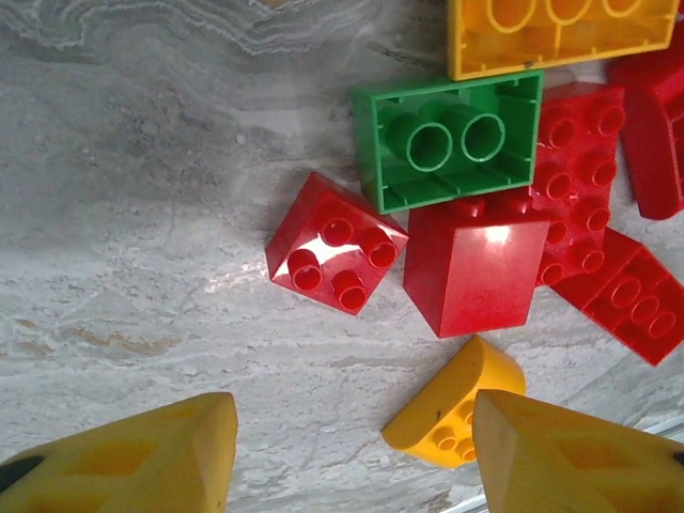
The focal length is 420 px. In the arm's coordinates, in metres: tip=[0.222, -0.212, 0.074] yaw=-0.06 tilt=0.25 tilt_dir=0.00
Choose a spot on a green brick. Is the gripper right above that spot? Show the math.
Green brick: pixel (447, 144)
Where the gripper would land: (318, 313)
Error right in the picture ~ 0.036 m
Error up in the picture ~ 0.051 m
Picture right, in the arm's axes = (cos(yaw), sin(yaw)) = (cos(-0.06), sin(-0.06)) = (0.998, -0.060)
Picture up, in the arm's axes = (-sin(yaw), cos(yaw)) = (0.060, 0.998)
Move = error right * picture right + error up * picture up = 0.036 * (0.998, -0.060) + 0.051 * (0.060, 0.998) = (0.039, 0.049) m
New position = tip + move = (0.222, -0.212) + (0.039, 0.049) = (0.261, -0.163) m
Length of the move = sqrt(0.039**2 + 0.049**2) = 0.063 m
Lined up (within 0.02 m)? 0.063 >= 0.02, so no
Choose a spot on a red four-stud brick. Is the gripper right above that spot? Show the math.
Red four-stud brick: pixel (335, 257)
Where the gripper would land: (318, 313)
Error right in the picture ~ 0.006 m
Error up in the picture ~ 0.019 m
Picture right, in the arm's axes = (cos(yaw), sin(yaw)) = (cos(-0.06), sin(-0.06)) = (0.998, -0.060)
Picture up, in the arm's axes = (-sin(yaw), cos(yaw)) = (0.060, 0.998)
Move = error right * picture right + error up * picture up = 0.006 * (0.998, -0.060) + 0.019 * (0.060, 0.998) = (0.007, 0.019) m
New position = tip + move = (0.222, -0.212) + (0.007, 0.019) = (0.229, -0.193) m
Length of the move = sqrt(0.007**2 + 0.019**2) = 0.02025 m
Lined up (within 0.02 m)? 0.02025 >= 0.02, so no
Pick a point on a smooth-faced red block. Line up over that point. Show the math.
Smooth-faced red block: pixel (476, 267)
Where the gripper would land: (318, 313)
Error right in the picture ~ 0.045 m
Error up in the picture ~ 0.017 m
Picture right, in the arm's axes = (cos(yaw), sin(yaw)) = (cos(-0.06), sin(-0.06)) = (0.998, -0.060)
Picture up, in the arm's axes = (-sin(yaw), cos(yaw)) = (0.060, 0.998)
Move = error right * picture right + error up * picture up = 0.045 * (0.998, -0.060) + 0.017 * (0.060, 0.998) = (0.046, 0.014) m
New position = tip + move = (0.222, -0.212) + (0.046, 0.014) = (0.268, -0.198) m
Length of the move = sqrt(0.046**2 + 0.014**2) = 0.048 m
Lined up already (within 0.02 m)? 0.048 >= 0.02, so no
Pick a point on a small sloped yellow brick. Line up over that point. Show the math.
Small sloped yellow brick: pixel (454, 400)
Where the gripper would land: (318, 313)
Error right in the picture ~ 0.054 m
Error up in the picture ~ -0.053 m
Picture right, in the arm's axes = (cos(yaw), sin(yaw)) = (cos(-0.06), sin(-0.06)) = (0.998, -0.060)
Picture up, in the arm's axes = (-sin(yaw), cos(yaw)) = (0.060, 0.998)
Move = error right * picture right + error up * picture up = 0.054 * (0.998, -0.060) + (-0.053) * (0.060, 0.998) = (0.051, -0.056) m
New position = tip + move = (0.222, -0.212) + (0.051, -0.056) = (0.273, -0.268) m
Length of the move = sqrt(0.051**2 + (-0.056)**2) = 0.076 m
Lined up already (within 0.02 m)? 0.076 >= 0.02, so no
